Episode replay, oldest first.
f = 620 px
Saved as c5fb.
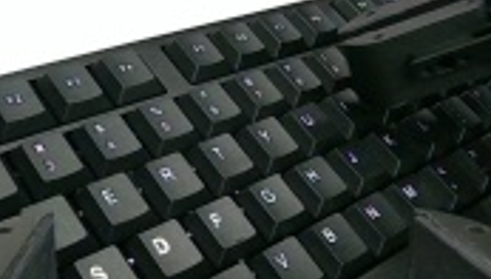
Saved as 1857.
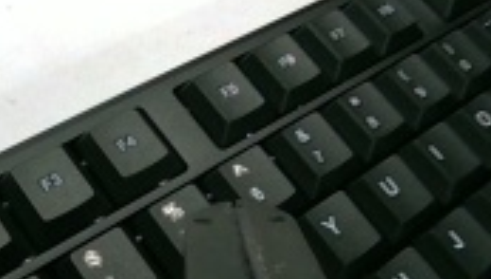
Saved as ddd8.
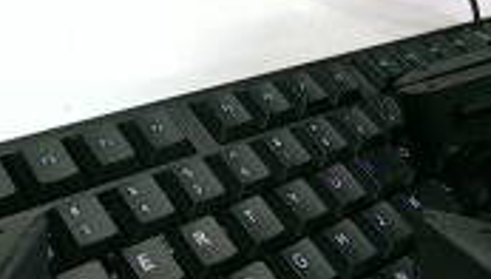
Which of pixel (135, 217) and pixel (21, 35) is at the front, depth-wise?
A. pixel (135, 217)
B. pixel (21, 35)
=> A
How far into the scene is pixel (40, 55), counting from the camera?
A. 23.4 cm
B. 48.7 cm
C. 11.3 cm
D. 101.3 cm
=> A
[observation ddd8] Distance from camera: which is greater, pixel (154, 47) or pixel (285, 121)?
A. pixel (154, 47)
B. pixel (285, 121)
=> A
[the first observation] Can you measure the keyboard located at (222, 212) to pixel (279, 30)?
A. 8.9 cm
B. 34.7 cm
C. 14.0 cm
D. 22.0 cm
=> A
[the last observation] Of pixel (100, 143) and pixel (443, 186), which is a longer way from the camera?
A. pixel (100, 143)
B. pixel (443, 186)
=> B
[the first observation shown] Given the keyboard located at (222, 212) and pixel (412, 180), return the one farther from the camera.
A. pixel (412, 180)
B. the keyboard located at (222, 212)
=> A
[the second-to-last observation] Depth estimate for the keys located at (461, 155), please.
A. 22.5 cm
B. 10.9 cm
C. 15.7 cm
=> C
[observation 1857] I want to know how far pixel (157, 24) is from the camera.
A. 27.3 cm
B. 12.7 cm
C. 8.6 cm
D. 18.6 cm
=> D
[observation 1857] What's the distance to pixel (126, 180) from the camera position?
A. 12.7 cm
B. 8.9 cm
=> A
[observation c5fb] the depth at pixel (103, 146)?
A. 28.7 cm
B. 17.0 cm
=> B
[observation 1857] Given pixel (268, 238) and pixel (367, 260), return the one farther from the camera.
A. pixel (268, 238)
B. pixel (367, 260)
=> B
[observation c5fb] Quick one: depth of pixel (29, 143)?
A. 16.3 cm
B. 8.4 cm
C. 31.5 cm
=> A
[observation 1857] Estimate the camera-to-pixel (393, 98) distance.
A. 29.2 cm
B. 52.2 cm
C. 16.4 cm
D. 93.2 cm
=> C
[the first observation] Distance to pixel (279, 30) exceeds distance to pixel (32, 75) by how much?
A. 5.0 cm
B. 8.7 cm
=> A
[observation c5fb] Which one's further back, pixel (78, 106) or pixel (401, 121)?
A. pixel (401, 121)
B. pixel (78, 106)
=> A
